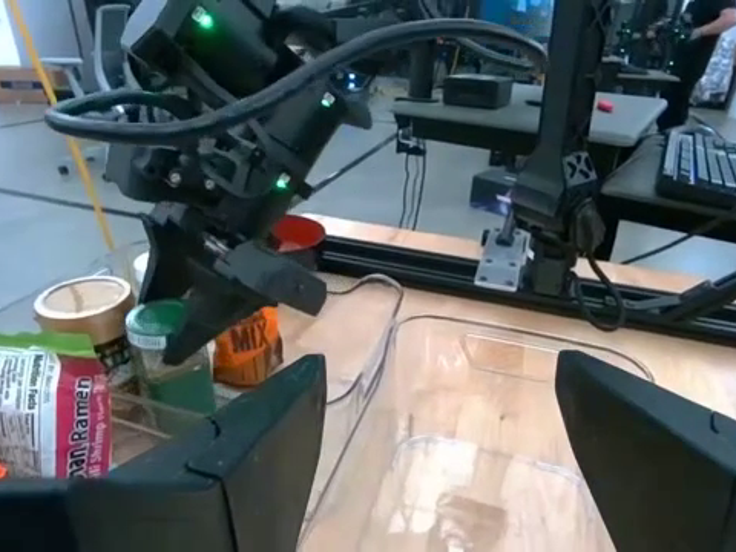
The orange label near 249,345 and point 45,32 differ in depth, and the closer of them is the orange label near 249,345.
From the camera's viewpoint, the farther of point 623,511 and the green lid near 160,331 is the green lid near 160,331.
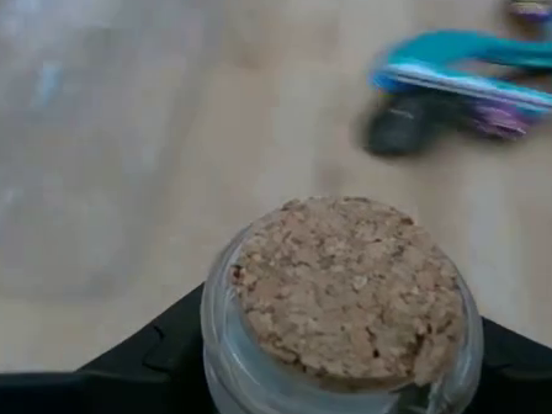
The cork stopper near 350,288 and point 86,265 differ in depth, and the closer of them is the cork stopper near 350,288.
From the camera's viewpoint, the farther of point 472,154 and point 295,274 is point 472,154.
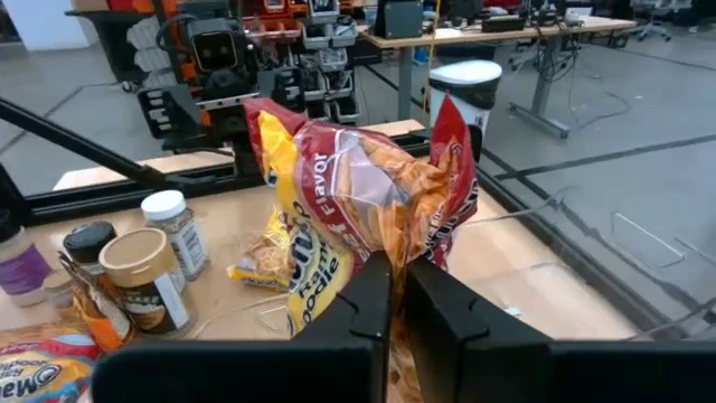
Point 700,209 and the noodle packet near 385,249 differ in depth, and the closer of them is the noodle packet near 385,249.
From the camera's viewpoint, the farther of point 88,249 and point 641,109 is point 641,109.
